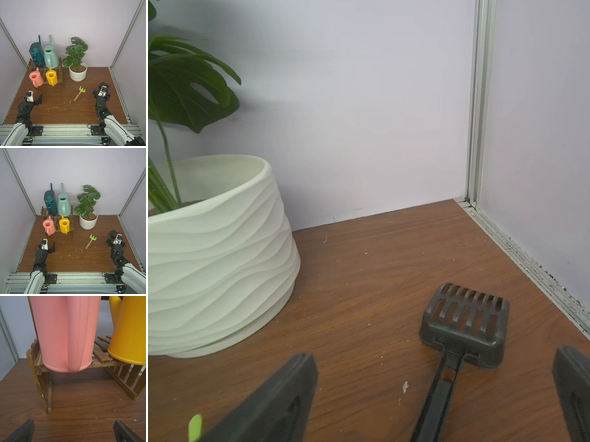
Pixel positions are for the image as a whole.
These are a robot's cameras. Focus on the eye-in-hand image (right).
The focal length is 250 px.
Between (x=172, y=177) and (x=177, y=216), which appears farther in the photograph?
(x=172, y=177)

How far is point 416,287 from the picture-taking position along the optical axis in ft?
1.184

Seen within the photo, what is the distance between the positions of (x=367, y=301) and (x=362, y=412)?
0.132 meters

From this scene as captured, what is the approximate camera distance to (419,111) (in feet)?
1.639

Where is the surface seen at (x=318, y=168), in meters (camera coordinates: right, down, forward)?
(-0.092, -0.096, 0.517)

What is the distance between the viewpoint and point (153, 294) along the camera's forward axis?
0.285 meters

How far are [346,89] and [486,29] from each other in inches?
11.43

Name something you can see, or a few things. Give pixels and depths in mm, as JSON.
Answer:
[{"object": "black scoop", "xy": [465, 326], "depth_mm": 254}]

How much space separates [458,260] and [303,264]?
0.873 ft

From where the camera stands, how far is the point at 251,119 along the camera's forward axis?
46.8 cm

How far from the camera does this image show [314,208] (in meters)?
0.551

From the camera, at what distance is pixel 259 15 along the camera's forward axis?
0.412m

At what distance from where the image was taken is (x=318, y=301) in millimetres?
382

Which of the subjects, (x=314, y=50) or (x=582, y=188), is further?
(x=314, y=50)

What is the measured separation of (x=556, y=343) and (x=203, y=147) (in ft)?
1.924

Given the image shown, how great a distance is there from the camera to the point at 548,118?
1.094 ft

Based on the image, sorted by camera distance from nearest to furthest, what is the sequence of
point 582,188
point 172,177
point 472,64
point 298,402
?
point 298,402
point 582,188
point 172,177
point 472,64

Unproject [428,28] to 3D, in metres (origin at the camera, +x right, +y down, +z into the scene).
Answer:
(0.111, -0.333, 0.447)
